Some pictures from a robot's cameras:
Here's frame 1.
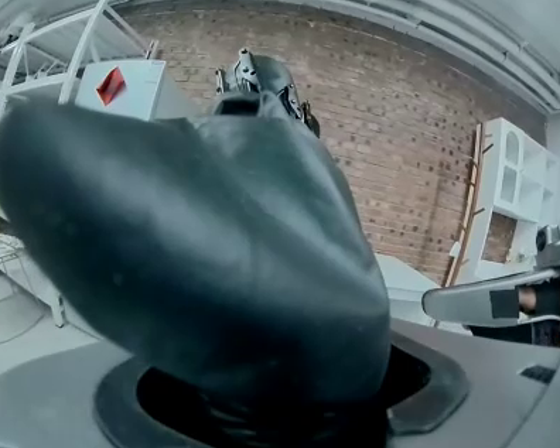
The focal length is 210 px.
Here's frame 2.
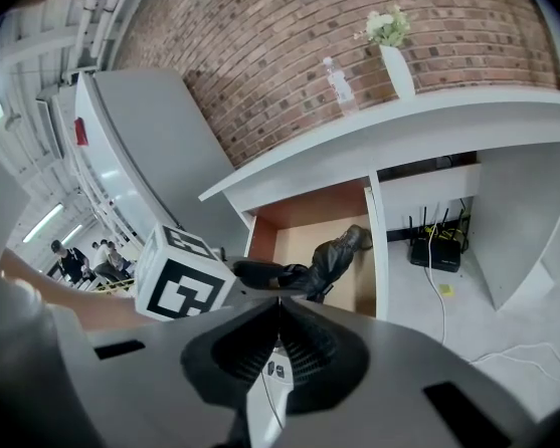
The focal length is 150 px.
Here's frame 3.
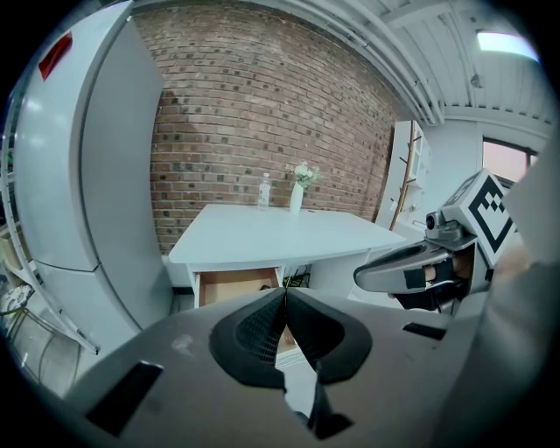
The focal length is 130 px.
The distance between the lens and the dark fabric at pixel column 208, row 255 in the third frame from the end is 0.06 metres.
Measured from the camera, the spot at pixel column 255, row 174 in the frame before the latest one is 0.28 metres away.
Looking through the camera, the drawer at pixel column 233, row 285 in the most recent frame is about 0.48 metres away.
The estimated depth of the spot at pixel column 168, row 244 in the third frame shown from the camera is 0.73 metres.
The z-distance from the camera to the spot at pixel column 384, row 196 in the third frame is 1.33 metres.
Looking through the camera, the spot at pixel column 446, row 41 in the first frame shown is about 1.12 metres away.
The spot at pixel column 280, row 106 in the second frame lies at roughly 0.61 metres from the camera.
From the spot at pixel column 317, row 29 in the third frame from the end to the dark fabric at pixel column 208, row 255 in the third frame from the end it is 1.87 metres.
